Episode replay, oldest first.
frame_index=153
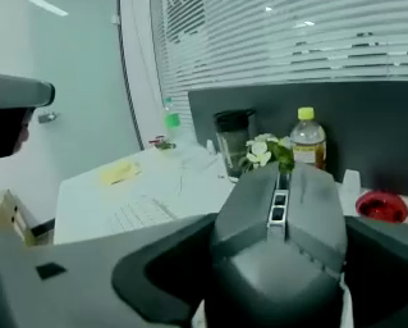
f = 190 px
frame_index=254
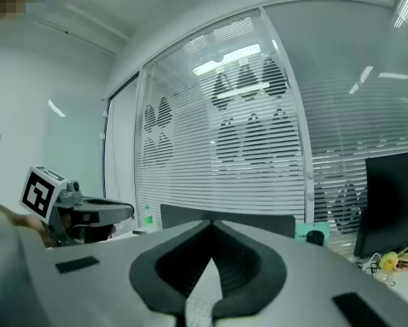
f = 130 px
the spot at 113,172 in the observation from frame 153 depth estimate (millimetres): 903
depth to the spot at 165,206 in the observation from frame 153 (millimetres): 589
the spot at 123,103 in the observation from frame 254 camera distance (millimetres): 1474
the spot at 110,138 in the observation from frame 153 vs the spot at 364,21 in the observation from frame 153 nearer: spot at 364,21 in the observation from frame 153
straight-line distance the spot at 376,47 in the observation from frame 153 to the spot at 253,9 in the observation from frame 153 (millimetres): 406
